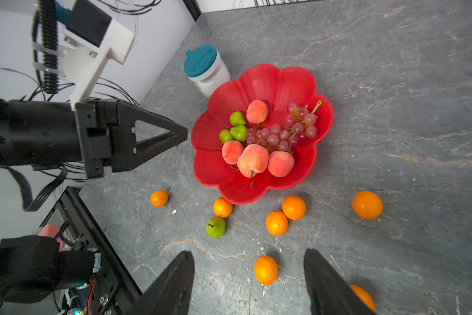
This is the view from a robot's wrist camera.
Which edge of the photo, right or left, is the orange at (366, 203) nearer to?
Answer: right
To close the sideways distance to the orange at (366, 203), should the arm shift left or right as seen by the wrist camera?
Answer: right
